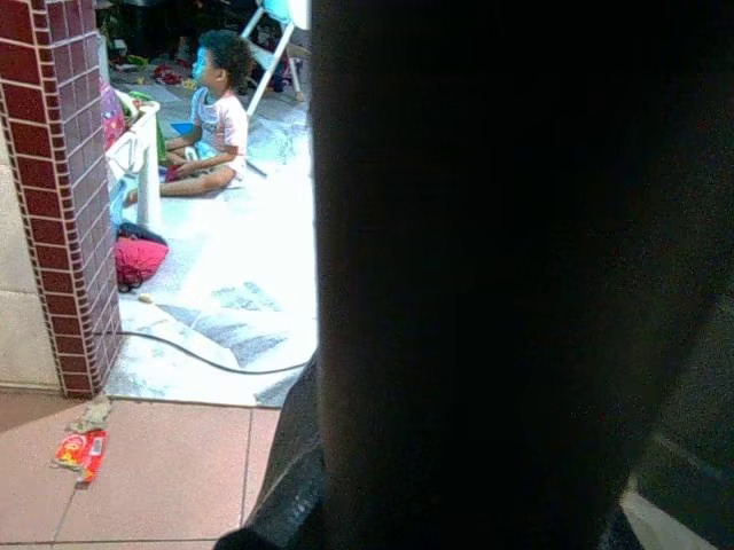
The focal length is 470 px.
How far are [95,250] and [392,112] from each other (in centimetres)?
89.0

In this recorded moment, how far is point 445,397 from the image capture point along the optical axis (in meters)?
0.067

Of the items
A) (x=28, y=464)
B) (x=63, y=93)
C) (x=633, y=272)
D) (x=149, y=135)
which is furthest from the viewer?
(x=149, y=135)

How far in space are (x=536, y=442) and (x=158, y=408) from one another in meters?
0.984

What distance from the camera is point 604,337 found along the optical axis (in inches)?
2.48

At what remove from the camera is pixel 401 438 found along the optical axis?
0.070m

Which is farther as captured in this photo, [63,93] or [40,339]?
[40,339]

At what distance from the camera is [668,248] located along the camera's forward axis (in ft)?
0.200

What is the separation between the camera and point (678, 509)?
95.6cm

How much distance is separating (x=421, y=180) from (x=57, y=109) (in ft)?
2.348

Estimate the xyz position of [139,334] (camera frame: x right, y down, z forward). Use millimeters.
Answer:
(-517, 146, 1060)

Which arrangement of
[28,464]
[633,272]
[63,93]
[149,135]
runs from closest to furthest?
[633,272] < [63,93] < [28,464] < [149,135]

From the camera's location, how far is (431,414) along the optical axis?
0.068 m

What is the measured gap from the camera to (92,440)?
839 mm

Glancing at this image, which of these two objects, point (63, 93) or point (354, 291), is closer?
point (354, 291)

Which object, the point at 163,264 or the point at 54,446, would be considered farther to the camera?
the point at 163,264

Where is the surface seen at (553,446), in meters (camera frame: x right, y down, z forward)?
(0.027, 0.026, 0.068)

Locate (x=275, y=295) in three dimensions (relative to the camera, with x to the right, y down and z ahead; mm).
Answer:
(-249, 69, 1282)

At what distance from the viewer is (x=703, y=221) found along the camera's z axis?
60 millimetres

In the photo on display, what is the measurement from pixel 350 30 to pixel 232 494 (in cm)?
89.8

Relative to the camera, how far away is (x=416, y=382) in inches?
2.65

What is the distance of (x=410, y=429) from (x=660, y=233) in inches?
1.71

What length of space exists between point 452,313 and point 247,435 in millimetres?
936
